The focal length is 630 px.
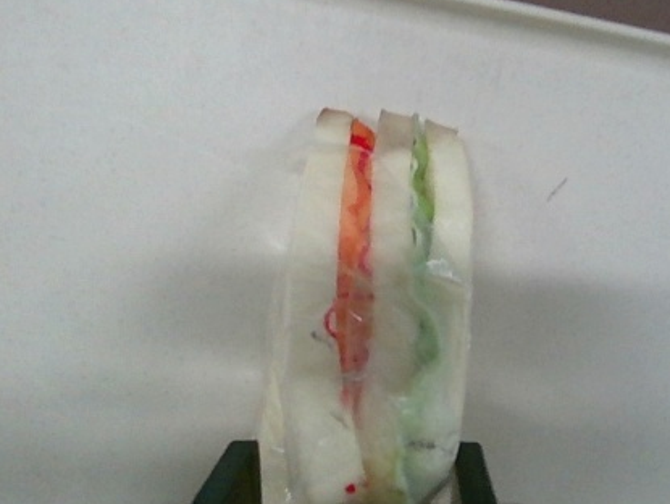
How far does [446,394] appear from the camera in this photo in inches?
5.62

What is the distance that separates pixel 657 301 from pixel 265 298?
0.139m

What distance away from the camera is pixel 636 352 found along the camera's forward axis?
0.215m

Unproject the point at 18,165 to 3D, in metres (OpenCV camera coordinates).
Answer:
(-0.099, -0.027, 0.210)

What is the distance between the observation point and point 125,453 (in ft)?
0.720

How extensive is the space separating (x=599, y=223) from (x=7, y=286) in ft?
0.651

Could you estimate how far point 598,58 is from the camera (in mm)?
205

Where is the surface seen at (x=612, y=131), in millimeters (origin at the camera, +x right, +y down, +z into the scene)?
(95, -41, 207)

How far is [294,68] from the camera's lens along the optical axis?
0.676 feet

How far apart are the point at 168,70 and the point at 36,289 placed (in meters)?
0.083

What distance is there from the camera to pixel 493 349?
215mm

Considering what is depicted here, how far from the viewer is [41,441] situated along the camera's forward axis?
21.9 centimetres

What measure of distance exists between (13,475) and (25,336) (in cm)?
4.8

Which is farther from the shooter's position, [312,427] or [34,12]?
[34,12]

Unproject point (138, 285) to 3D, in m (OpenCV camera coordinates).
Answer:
(-0.064, 0.011, 0.213)

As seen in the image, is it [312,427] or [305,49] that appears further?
[305,49]

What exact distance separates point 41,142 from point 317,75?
3.52 inches

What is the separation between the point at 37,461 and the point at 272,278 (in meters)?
0.100

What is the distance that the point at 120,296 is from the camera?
0.214 metres

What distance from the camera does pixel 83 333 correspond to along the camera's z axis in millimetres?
215

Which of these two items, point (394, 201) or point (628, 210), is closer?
point (394, 201)
